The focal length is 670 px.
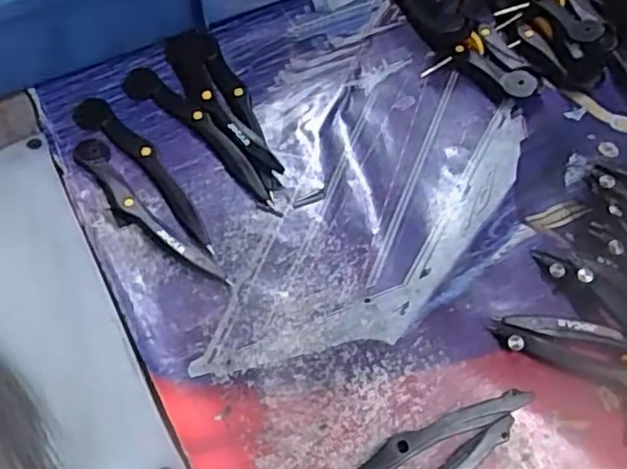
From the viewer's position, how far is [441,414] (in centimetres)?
29.9

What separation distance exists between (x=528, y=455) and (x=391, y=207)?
0.445 feet

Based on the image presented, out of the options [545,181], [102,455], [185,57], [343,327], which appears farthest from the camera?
[185,57]

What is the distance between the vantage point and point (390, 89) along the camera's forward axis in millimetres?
385

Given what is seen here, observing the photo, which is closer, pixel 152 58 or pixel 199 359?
pixel 199 359

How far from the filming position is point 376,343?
1.032 feet

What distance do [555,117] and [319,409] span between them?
0.21 meters

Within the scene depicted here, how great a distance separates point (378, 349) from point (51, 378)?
15.0 cm

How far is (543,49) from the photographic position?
0.38 meters

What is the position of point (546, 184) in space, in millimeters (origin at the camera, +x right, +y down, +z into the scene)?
(124, -27, 354)

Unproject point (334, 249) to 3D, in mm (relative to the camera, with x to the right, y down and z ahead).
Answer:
(10, 8, 338)

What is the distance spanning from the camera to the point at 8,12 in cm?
31.4

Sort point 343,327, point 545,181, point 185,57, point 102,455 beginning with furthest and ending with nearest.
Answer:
point 185,57 > point 545,181 > point 343,327 > point 102,455

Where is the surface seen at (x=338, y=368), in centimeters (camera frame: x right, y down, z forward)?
(1.2, 6.3, 31.1)

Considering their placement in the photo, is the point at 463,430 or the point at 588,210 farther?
the point at 588,210

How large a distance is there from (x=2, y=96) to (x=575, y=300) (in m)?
0.32

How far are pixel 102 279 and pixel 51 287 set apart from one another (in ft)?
0.08

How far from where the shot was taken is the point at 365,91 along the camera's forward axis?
384 mm

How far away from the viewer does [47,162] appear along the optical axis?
353 millimetres

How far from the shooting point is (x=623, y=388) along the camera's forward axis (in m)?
0.30

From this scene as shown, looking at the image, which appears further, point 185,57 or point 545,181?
point 185,57

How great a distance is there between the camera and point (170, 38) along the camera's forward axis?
38.7 centimetres

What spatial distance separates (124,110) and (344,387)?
197mm
